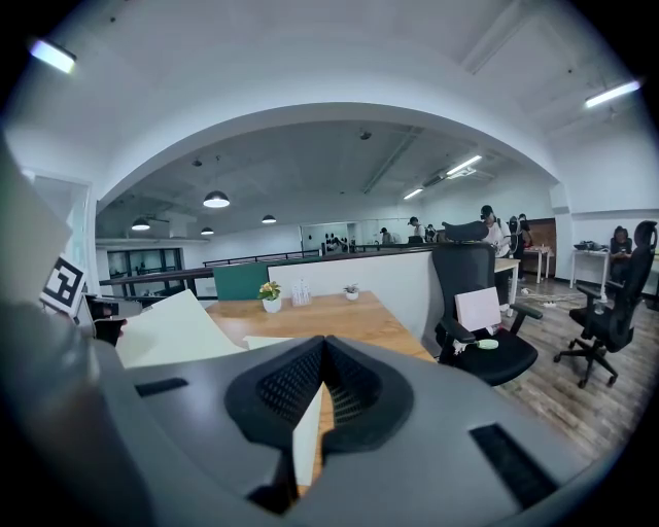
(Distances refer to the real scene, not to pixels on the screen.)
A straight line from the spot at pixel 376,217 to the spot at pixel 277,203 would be 3.60 meters long.
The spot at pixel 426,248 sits 0.91 meters from the camera.
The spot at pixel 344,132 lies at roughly 2.69 meters from the camera.
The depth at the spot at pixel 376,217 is 5.34 meters.
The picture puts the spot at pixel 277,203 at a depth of 5.28 meters.
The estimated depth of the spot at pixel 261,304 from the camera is 0.82 meters.
